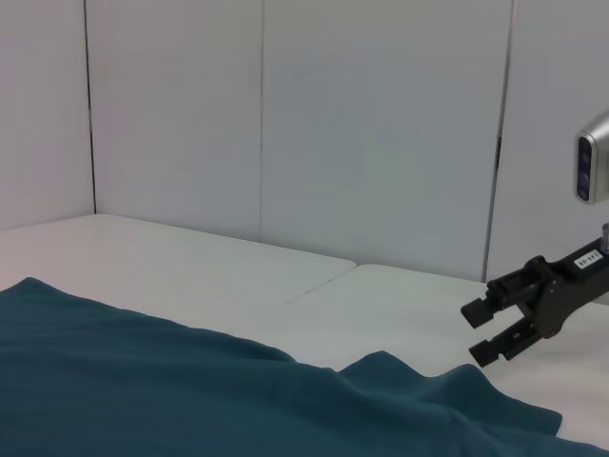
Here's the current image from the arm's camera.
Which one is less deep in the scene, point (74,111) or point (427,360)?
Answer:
point (427,360)
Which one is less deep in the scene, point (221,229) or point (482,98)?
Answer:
point (482,98)
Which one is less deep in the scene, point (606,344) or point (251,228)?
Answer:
point (606,344)
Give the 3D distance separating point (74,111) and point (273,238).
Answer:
0.468 m
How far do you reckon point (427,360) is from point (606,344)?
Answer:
0.209 m
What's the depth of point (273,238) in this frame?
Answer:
1.000 m
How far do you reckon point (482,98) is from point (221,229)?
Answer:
0.502 m
